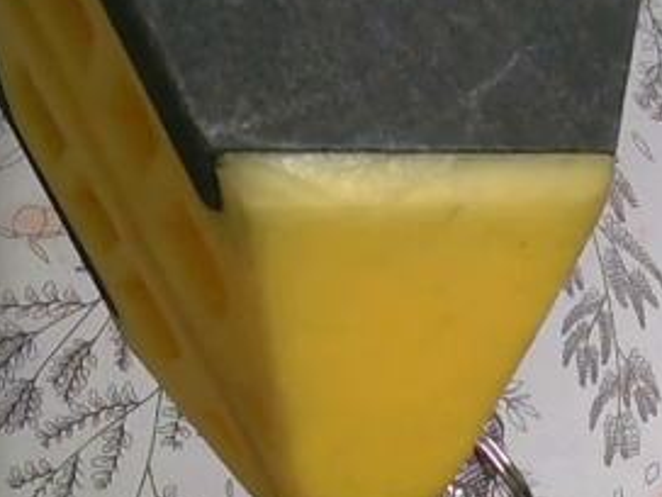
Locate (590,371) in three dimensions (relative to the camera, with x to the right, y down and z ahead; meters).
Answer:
(0.070, 0.033, 0.254)

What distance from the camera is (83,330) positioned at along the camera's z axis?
0.817 feet

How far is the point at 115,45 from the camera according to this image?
75 millimetres

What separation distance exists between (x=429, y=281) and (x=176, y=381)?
34 mm

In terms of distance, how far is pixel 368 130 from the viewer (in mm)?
74

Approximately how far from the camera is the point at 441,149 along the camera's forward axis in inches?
3.00

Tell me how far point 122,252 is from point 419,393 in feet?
0.12

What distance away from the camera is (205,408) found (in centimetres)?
9.4

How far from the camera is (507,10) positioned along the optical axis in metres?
0.08

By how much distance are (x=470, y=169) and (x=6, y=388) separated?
19.3 cm

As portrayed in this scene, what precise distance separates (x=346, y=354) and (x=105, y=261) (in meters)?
0.04

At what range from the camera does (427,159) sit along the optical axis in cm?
7.5

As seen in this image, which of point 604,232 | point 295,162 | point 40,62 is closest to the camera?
point 295,162

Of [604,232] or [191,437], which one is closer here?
[191,437]

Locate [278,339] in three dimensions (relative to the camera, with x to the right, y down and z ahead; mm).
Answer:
(-4, 7, 76)

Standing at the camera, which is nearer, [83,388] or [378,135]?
[378,135]

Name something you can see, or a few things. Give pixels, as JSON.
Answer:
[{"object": "ring", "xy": [514, 493]}]

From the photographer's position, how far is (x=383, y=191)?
0.07 meters
